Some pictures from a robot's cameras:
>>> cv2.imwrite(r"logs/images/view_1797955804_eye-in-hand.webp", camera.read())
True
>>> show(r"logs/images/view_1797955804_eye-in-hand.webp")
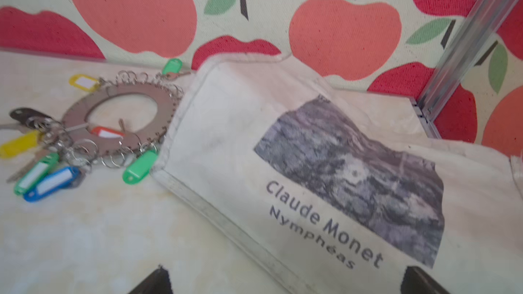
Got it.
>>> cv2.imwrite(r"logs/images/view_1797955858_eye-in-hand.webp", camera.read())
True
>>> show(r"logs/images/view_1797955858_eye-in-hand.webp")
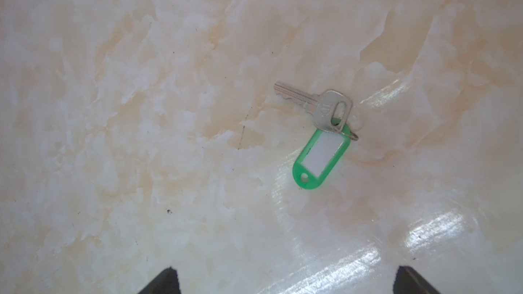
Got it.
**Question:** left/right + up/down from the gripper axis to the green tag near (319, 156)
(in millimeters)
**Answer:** Right: 24 mm; up: 6 mm.

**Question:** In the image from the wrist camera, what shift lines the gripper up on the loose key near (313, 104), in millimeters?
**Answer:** Right: 19 mm; up: 36 mm.

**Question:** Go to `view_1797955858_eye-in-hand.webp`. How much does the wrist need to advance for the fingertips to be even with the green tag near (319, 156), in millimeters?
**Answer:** Approx. 79 mm.

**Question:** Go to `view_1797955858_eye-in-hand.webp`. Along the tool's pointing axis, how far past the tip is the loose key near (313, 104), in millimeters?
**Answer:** Approx. 92 mm.

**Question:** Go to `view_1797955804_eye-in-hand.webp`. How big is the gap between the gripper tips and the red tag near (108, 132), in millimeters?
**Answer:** Approx. 319 mm.

